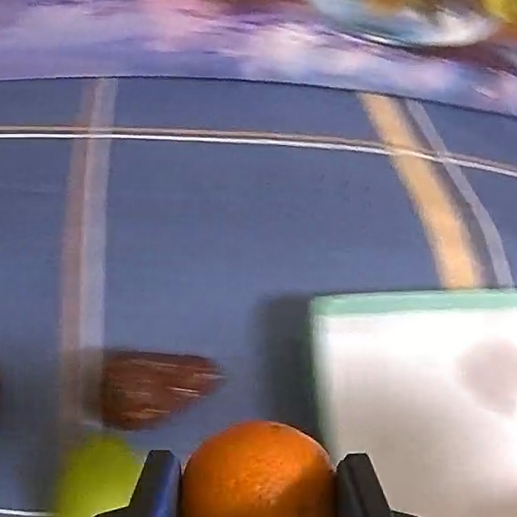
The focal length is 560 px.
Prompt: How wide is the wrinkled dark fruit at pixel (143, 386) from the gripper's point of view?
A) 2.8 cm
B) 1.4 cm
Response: A)

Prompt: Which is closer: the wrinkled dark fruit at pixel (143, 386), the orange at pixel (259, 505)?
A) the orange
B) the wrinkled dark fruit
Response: A)

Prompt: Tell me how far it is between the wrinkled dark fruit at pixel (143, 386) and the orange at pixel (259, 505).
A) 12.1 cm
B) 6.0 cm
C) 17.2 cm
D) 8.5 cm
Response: A)

